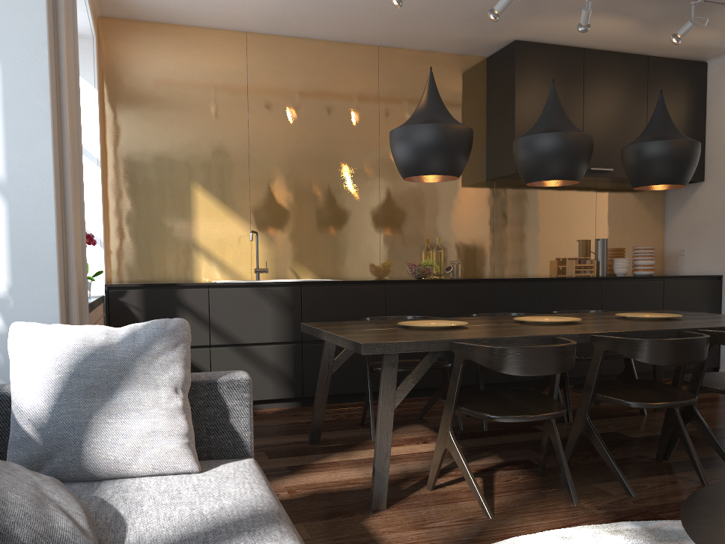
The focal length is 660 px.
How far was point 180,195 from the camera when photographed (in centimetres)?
506

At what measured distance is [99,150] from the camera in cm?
444

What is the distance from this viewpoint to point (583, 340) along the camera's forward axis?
2.92m

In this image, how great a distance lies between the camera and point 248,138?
17.1 ft

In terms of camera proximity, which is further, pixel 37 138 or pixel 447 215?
pixel 447 215

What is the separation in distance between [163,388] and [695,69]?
584 centimetres

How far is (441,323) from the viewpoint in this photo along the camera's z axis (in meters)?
3.43

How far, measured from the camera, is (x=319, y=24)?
5.07 m

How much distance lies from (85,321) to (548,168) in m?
2.35

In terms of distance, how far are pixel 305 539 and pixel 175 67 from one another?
152 inches

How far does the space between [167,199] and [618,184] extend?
13.4 feet

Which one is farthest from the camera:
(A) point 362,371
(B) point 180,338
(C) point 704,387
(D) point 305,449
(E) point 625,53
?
(E) point 625,53

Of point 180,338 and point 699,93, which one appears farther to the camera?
point 699,93

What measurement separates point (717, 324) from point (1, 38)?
3.25 m

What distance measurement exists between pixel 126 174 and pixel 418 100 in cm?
243

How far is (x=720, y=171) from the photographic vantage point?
5.86 meters

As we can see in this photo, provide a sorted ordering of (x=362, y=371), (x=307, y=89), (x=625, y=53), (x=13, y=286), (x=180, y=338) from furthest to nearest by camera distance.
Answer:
(x=625, y=53) > (x=307, y=89) > (x=362, y=371) > (x=13, y=286) > (x=180, y=338)

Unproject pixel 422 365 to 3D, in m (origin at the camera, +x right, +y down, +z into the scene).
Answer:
(0.25, 0.39, 2.76)

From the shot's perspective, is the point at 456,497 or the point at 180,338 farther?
the point at 456,497

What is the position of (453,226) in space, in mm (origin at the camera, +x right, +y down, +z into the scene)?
(788, -389, 5761)

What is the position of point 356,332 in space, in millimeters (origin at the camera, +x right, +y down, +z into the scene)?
(-26, 280, 3053)

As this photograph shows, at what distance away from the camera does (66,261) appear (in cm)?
240

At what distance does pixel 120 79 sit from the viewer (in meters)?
4.93
